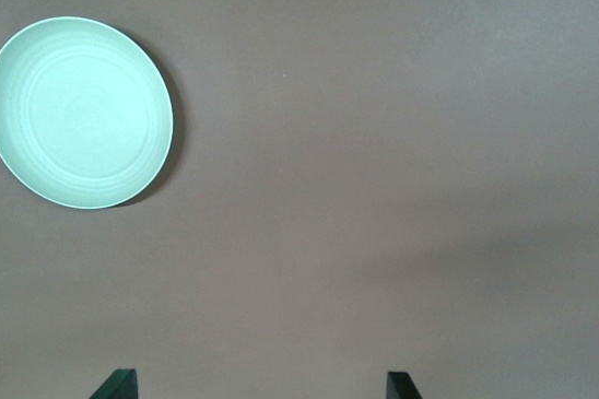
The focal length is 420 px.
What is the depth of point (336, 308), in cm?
60.2
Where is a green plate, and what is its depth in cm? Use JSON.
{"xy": [79, 109], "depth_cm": 52.9}
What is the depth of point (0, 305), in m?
0.591
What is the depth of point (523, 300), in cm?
60.4
